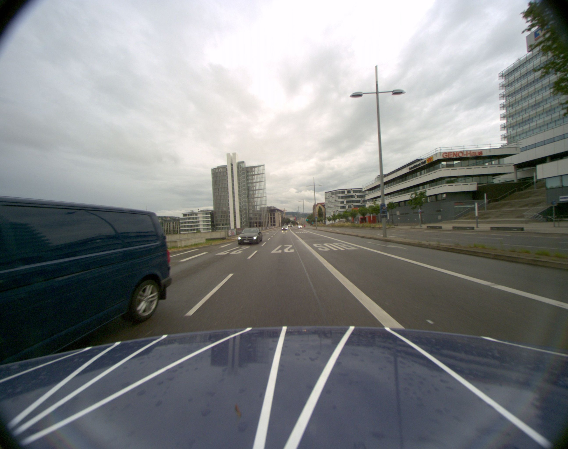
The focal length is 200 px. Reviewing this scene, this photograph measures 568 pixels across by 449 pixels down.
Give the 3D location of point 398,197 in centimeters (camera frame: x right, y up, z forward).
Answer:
(3964, 1029, 6966)

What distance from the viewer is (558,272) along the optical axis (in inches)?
217

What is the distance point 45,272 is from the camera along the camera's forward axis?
2062 millimetres

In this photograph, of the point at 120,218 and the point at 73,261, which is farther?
the point at 120,218

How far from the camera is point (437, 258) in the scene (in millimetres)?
8362

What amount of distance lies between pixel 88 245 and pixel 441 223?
59.8 m

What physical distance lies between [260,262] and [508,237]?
20.7 m

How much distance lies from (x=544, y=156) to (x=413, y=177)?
27998mm

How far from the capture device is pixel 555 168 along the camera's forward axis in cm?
3080

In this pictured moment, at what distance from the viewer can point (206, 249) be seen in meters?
15.4

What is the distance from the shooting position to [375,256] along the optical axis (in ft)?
30.9

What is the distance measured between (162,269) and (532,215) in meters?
51.7

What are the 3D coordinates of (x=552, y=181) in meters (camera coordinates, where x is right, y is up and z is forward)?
(42.68, 7.23, 31.88)

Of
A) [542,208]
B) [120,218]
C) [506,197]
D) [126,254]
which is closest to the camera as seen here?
[126,254]

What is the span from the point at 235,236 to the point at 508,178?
8785cm

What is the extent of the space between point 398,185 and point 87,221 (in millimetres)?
78246

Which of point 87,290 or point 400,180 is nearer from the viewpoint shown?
point 87,290

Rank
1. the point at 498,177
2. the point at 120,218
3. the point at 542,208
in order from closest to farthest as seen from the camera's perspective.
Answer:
the point at 120,218 < the point at 542,208 < the point at 498,177

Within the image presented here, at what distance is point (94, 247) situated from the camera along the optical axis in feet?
8.75

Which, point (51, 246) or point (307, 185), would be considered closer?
point (51, 246)

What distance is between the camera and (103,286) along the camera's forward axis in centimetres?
265

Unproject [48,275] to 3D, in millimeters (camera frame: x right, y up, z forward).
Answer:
(-2470, -505, 2083)

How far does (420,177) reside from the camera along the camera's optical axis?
56.5m
